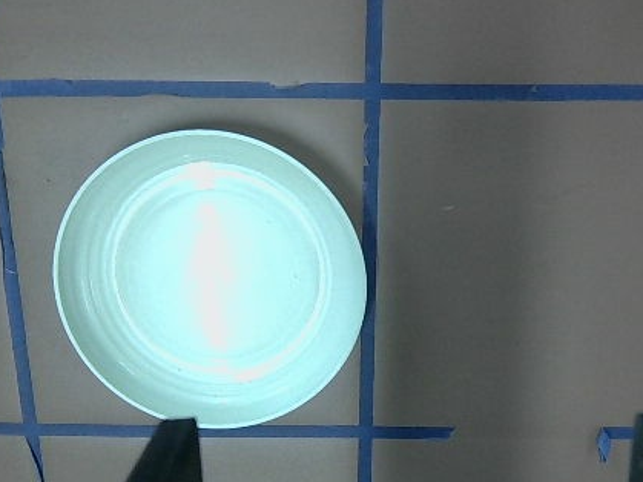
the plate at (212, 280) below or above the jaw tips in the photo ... above
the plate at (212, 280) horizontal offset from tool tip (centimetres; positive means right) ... -11.7
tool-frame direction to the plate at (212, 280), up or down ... down
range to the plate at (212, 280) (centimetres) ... 47.2
